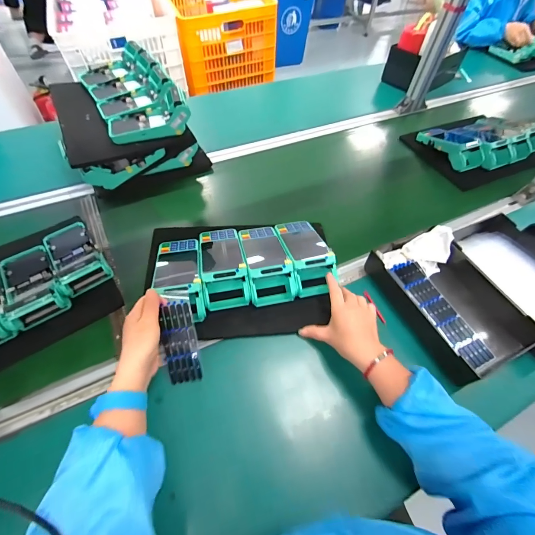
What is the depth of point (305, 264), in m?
0.534
